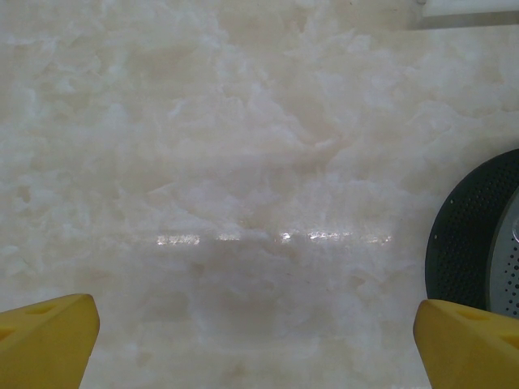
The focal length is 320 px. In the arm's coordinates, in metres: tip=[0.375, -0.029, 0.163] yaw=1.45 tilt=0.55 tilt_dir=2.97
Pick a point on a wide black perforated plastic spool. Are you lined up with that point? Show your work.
Wide black perforated plastic spool: at (469, 216)
Going straight down, the gripper lands at: (249, 261)
Offset right in the picture ~ 0.159 m
Offset up in the picture ~ 0.034 m
Picture right, in the arm's axes = (cos(yaw), sin(yaw)) = (cos(1.45), sin(1.45)) = (0.121, 0.993)
Picture up, in the arm's axes = (-sin(yaw), cos(yaw)) = (-0.993, 0.121)
Move = offset right * picture right + offset up * picture up = 0.159 * (0.121, 0.993) + 0.034 * (-0.993, 0.121) = (-0.015, 0.162) m
Goal = tip + move = (0.375, -0.029) + (-0.015, 0.162) = (0.360, 0.133) m
Distance to move = sqrt((-0.015)**2 + 0.162**2) = 0.163 m
Lined up (within 0.02 m)? 0.163 >= 0.02, so no
